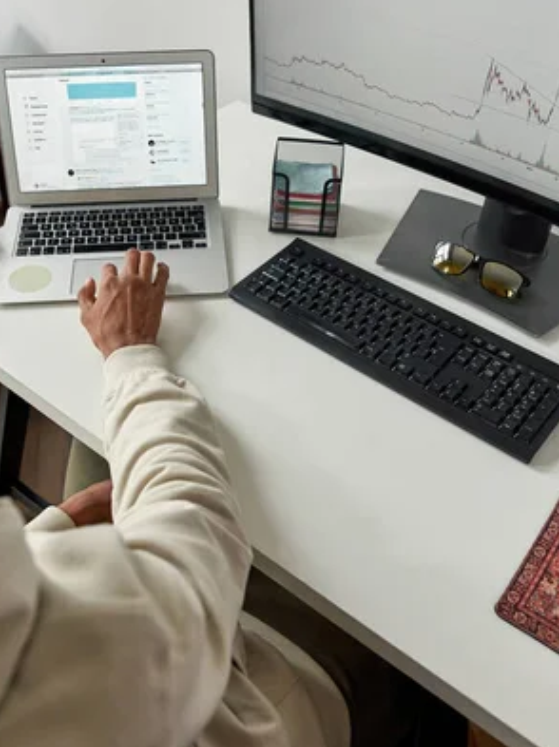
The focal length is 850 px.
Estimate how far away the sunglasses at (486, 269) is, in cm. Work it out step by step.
Opposite edges: (434, 248), (528, 286)
Physical span ~ 13.0 cm
Span in the image = sqrt((528 - 434)**2 + (286 - 248)**2) = 101 px
Depth = focal length * physical span / span in the image = 850 * 13.0 / 101 = 109.4 cm
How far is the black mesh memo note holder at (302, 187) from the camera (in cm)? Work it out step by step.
Opposite edges: (306, 138), (306, 236)
Physical span ~ 13.5 cm
Span in the image = 236 - 138 = 98 px
Depth = focal length * physical span / span in the image = 850 * 13.5 / 98 = 117.1 cm
